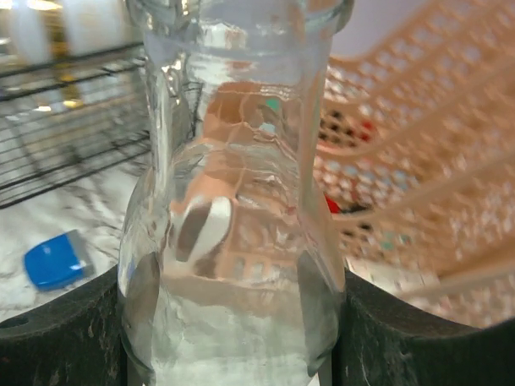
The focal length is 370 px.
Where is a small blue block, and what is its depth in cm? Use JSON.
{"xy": [57, 261], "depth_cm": 32.2}
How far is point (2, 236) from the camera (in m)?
0.343
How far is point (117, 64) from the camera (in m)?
0.311
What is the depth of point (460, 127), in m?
0.332
